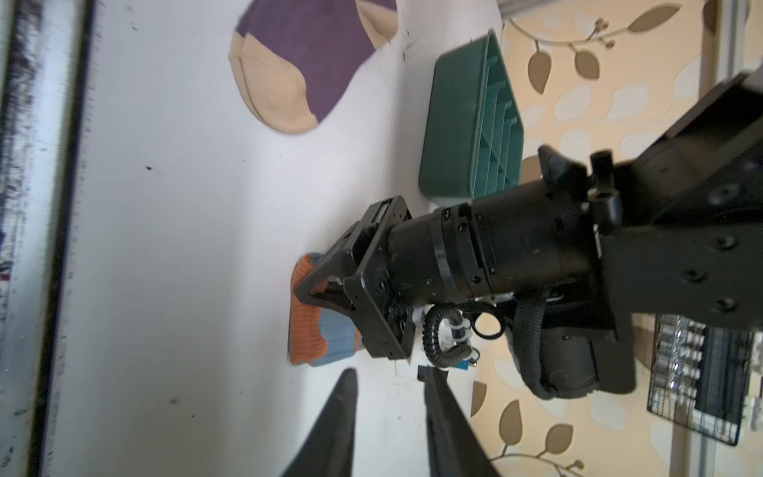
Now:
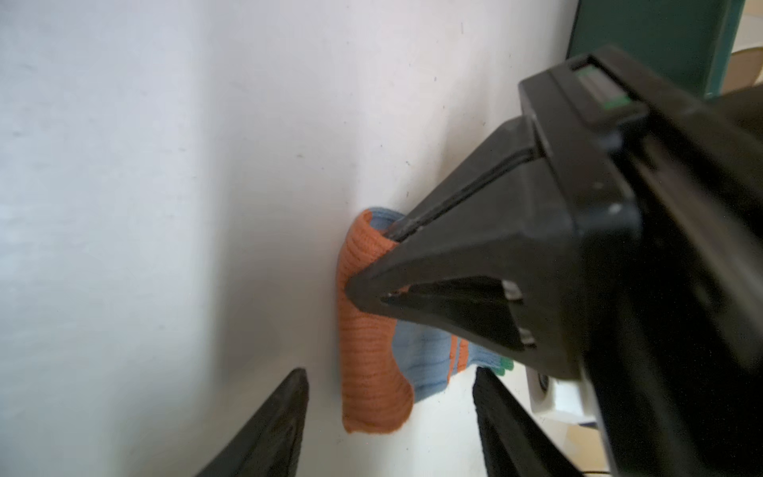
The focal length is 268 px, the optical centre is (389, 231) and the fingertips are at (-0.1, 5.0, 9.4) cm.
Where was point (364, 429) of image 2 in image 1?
[298, 357]
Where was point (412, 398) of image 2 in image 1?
[325, 346]
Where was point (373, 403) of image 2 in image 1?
[303, 345]
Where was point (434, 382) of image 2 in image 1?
[346, 347]
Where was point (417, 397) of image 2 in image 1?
[335, 353]
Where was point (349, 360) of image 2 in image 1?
[294, 325]
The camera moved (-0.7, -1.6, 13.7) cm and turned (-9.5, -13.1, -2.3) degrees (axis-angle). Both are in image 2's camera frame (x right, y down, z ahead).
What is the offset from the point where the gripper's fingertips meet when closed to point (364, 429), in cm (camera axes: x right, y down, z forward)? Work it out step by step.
In image 1: (298, 357)
Lens distortion: small
Without the rotation = (298, 357) rotated by (9.5, 13.1, 2.3) degrees = (362, 299)
Parallax in y = 299 - 429 = -130 px
Pixels from centre = 299 - 231 = 68 px
Depth = (focal length · move down - pixels from centre · move ahead) / parallax = (268 · (-1.6) - 68 · 13.7) / (-130) = (-428.8 - 931.6) / (-130) = -1360.4 / (-130) = 10.5 cm
Right of the camera ≈ -1.0 cm
Down from the camera ≈ 7.3 cm
Offset = (right, down, depth) - fingertips = (-1.0, 7.3, 10.5) - (-0.1, 5.0, 9.4) = (-0.9, 2.3, 1.1) cm
Between the fingers? no
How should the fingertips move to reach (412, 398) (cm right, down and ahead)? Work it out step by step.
In image 1: (325, 346)
Lens distortion: small
Without the rotation = (325, 346) rotated by (9.5, 13.1, 2.3) degrees = (386, 293)
Parallax in y = 293 - 398 = -105 px
Pixels from centre = 293 - 231 = 62 px
Depth = (focal length · move down - pixels from centre · move ahead) / parallax = (268 · (-1.6) - 62 · 13.7) / (-105) = (-428.8 - 849.4) / (-105) = -1278.2 / (-105) = 12.2 cm
Right of the camera ≈ 1.0 cm
Down from the camera ≈ 7.1 cm
Offset = (right, down, depth) - fingertips = (1.0, 7.1, 12.2) - (-0.1, 5.0, 9.4) = (1.1, 2.1, 2.8) cm
Between the fingers? no
